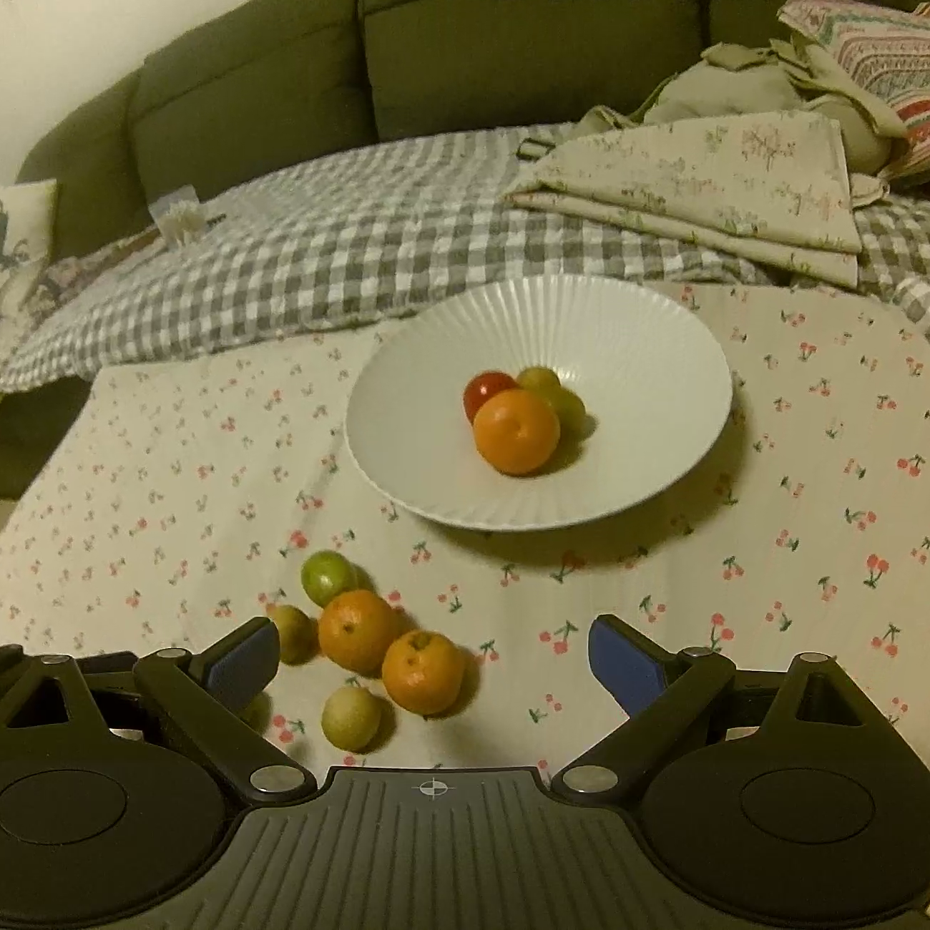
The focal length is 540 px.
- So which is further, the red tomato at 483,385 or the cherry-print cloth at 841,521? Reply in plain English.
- the red tomato
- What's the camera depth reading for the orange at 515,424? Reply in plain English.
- Its depth is about 25.2 cm.
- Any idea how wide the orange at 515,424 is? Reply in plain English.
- 4.2 cm or so.
